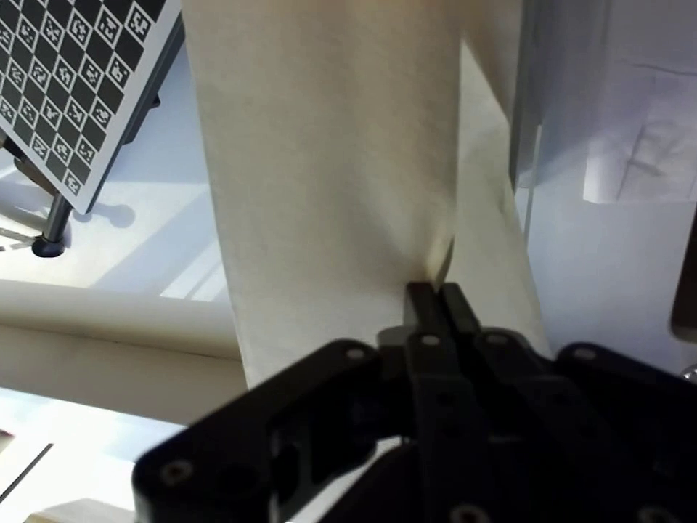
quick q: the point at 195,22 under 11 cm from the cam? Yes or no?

no

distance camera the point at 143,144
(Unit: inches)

19.6 in

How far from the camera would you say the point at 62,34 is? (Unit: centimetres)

36.5 cm

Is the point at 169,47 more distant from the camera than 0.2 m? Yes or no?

yes

